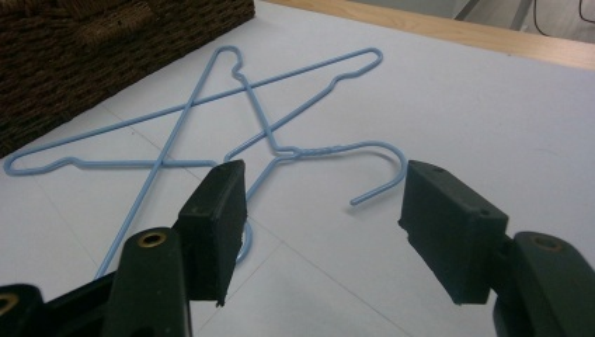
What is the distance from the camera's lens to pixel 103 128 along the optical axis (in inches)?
11.85

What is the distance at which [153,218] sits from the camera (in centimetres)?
22.6

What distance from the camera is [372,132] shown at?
260 millimetres

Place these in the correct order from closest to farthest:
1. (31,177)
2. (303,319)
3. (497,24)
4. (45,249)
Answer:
(303,319), (45,249), (31,177), (497,24)

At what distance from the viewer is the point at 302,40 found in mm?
381

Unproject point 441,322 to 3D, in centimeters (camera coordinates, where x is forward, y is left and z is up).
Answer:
(16.0, -7.7, -8.1)

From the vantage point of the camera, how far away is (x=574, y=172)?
0.696 feet

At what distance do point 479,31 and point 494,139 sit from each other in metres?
0.223

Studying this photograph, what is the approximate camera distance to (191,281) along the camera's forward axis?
0.074 m

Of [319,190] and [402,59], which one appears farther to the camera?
[402,59]

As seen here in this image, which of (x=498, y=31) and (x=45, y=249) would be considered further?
(x=498, y=31)

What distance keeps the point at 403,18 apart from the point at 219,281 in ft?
1.526

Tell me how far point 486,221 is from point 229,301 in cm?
15.3

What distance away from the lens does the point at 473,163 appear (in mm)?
227

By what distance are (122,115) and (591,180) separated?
404 mm

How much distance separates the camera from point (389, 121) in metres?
0.267

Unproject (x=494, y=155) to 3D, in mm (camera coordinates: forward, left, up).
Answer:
(230, -151, 11)

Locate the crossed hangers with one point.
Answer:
(212, 118)
